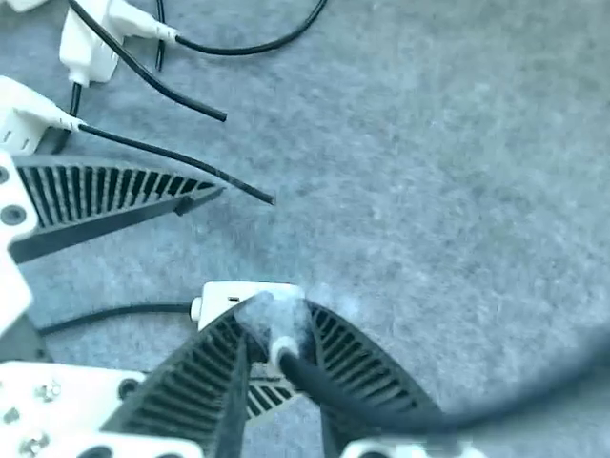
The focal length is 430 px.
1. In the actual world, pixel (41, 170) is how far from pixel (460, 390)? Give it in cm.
18.6 cm.
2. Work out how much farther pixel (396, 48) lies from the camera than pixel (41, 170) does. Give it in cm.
12.1 cm.
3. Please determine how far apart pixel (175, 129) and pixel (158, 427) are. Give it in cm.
20.0 cm.
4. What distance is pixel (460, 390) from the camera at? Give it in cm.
19.8 cm.
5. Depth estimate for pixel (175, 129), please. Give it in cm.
24.8 cm.
